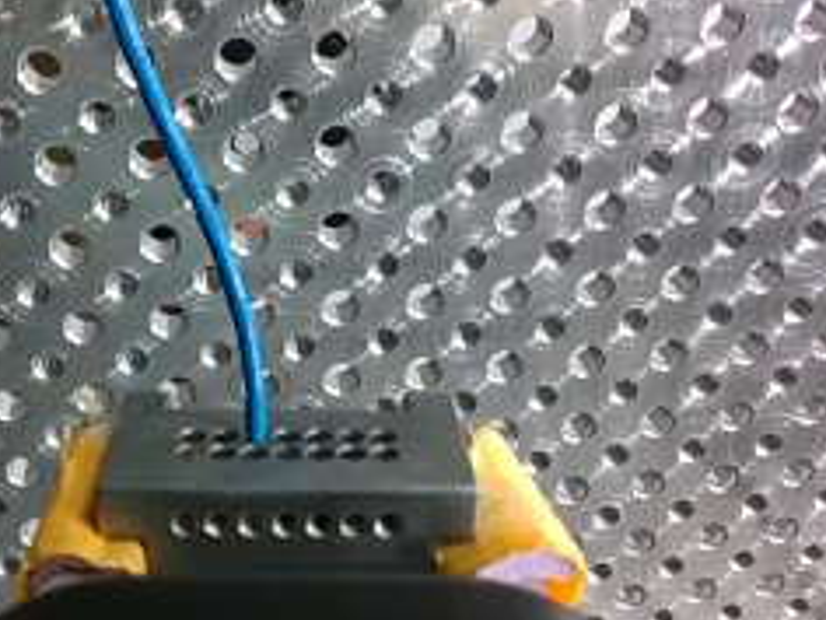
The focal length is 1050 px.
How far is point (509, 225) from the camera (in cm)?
24.1
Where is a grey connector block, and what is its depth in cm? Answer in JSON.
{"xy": [334, 499], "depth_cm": 11.4}
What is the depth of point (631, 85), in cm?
22.4
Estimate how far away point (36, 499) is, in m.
0.269
